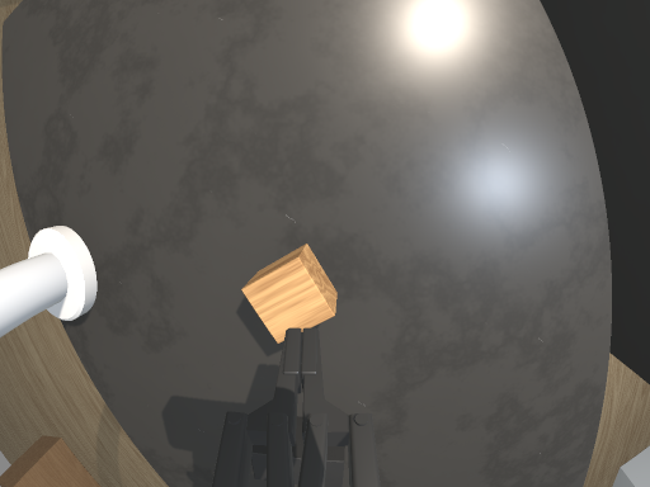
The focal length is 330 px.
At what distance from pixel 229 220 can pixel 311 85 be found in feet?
0.360

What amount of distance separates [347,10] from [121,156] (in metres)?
0.205

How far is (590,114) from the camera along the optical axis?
401mm

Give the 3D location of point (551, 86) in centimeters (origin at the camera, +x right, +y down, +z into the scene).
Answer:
(17.3, -12.0, 18.7)

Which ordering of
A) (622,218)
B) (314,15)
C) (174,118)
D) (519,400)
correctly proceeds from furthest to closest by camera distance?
(622,218) > (519,400) > (174,118) > (314,15)

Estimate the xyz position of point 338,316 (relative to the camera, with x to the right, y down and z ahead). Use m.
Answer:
(0.010, 0.053, 0.233)

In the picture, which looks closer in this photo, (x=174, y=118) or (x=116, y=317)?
(x=174, y=118)

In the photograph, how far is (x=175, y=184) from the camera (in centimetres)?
22.1

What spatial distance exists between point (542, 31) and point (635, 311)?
55.2 centimetres

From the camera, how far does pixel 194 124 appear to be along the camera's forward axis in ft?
0.695

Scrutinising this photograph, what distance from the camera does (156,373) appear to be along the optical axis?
0.258 m

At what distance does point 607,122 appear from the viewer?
0.367 m

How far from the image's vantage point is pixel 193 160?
0.217 meters

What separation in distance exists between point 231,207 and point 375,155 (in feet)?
0.345

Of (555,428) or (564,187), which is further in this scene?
(555,428)

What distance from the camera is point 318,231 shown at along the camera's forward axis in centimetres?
22.1

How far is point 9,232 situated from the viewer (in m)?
1.196
